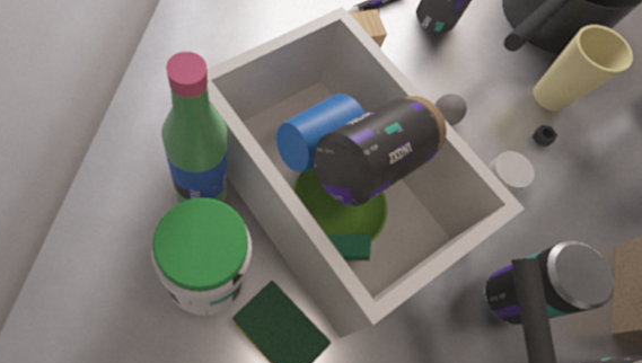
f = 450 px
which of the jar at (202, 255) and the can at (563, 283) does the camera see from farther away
That would be the can.

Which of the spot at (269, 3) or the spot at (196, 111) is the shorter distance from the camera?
Pretty sure it's the spot at (196, 111).

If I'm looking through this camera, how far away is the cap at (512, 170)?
Roughly 613 mm from the viewpoint.

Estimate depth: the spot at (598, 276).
Estimated at 449 mm.

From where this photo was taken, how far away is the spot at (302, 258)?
That's 460 mm.

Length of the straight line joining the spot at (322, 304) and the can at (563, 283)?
It comes to 233 mm.

